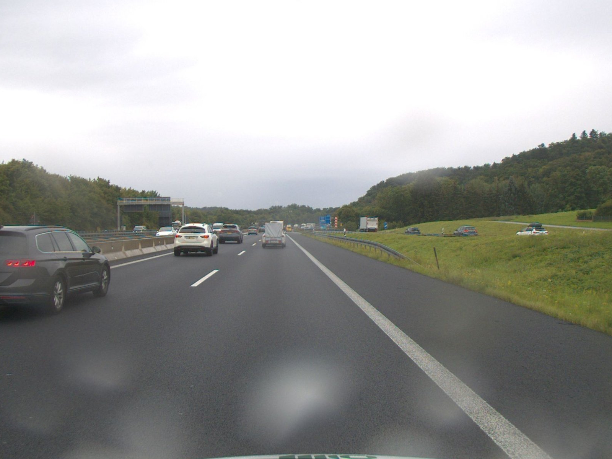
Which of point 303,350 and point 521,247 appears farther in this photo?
point 521,247

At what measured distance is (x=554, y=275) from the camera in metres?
19.5

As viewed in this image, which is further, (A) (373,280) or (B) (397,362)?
(A) (373,280)

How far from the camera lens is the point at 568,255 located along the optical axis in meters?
21.8

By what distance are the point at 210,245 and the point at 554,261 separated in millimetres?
16519

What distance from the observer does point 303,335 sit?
344 inches

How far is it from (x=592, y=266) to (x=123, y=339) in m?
15.7

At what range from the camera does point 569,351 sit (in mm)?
7926

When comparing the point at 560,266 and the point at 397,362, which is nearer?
the point at 397,362

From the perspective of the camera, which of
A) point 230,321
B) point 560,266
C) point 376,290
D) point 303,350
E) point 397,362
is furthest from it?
point 560,266

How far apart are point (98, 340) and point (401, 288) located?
9.28 m

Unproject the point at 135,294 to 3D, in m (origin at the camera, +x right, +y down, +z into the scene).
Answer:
(-3.73, 1.36, 13.48)

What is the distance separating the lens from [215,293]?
46.6 feet

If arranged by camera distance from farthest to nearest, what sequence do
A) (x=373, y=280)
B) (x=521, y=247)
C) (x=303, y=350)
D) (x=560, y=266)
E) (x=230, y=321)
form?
(x=521, y=247), (x=560, y=266), (x=373, y=280), (x=230, y=321), (x=303, y=350)

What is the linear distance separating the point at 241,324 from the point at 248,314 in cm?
98

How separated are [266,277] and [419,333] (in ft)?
32.8

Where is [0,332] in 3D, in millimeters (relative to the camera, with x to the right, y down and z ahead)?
(-4420, 1426, 8881)

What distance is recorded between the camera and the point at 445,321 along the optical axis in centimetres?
1055

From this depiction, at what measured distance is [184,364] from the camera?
686 cm

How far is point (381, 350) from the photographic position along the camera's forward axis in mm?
7873

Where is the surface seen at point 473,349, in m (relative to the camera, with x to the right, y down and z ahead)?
(2.13, 1.45, 7.92)

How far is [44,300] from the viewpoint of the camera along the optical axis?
981 centimetres

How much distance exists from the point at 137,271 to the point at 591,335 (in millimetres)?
15430
